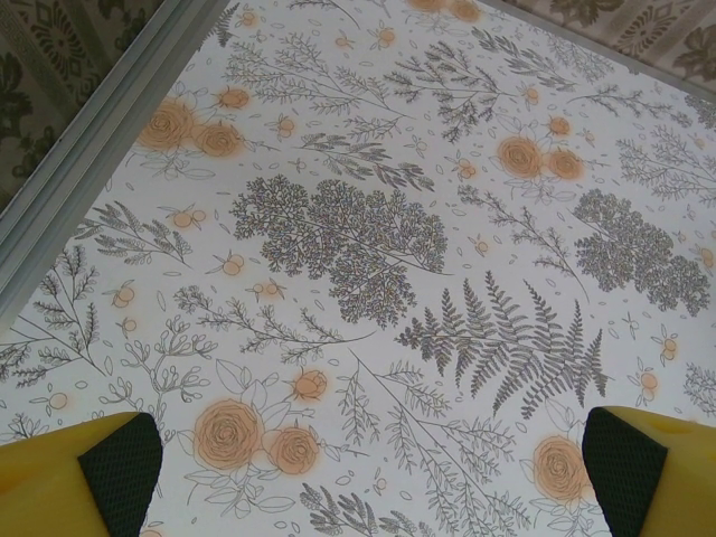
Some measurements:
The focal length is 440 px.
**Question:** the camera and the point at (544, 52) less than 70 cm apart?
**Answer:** Yes

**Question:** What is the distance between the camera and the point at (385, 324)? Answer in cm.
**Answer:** The camera is 29.8 cm from the point at (385, 324).

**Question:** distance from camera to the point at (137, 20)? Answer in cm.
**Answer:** Close to 38.2 cm.

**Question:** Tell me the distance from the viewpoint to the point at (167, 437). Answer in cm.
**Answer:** Roughly 25.3 cm from the viewpoint.

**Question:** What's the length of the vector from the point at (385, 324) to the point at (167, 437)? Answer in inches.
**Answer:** I get 5.9 in.

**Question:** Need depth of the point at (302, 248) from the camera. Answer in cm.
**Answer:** Close to 30.5 cm.

